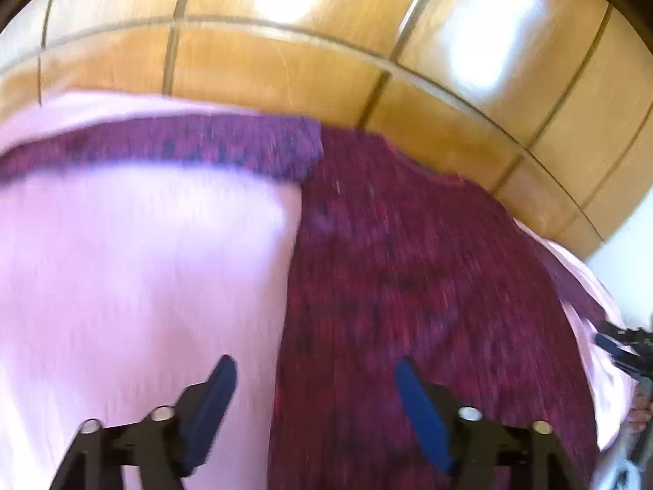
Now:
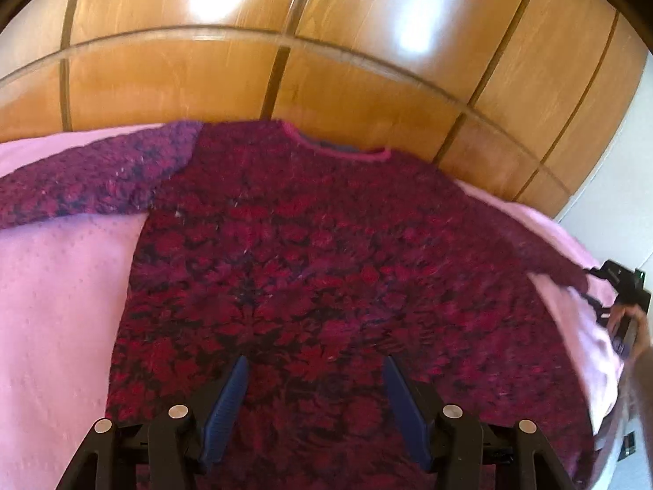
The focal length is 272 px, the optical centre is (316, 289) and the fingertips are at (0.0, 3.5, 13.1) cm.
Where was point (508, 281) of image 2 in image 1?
[545, 303]
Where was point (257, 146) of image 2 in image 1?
[370, 154]
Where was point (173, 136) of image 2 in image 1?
[302, 129]
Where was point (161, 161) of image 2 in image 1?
[303, 147]
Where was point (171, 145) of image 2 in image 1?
[304, 136]
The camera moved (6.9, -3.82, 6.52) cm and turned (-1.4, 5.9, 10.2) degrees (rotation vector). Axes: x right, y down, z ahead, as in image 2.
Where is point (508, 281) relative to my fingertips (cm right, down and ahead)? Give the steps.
Same point in image 1: (545, 303)
Lens distortion: too large to triangulate
Depth ≈ 22.9 cm
Right of the camera ≈ 19.8 cm
Down from the camera ≈ -0.8 cm
From the fingertips = (right, down, depth) − fingertips = (19.8, -0.8, 22.9) − (0.0, 3.5, 13.1) = (19.8, -4.3, 9.8) cm
Would the fingertips close on that exact spot? no
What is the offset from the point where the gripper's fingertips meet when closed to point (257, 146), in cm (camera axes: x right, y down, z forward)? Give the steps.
Same point in image 1: (370, 154)
Lens distortion: too large to triangulate
Depth ≈ 25.1 cm
Right of the camera ≈ -6.2 cm
Down from the camera ≈ -14.9 cm
From the fingertips = (right, down, depth) − fingertips = (-6.2, -14.9, 25.1) − (0.0, 3.5, 13.1) = (-6.2, -18.4, 12.0) cm
Would the fingertips close on that exact spot? no
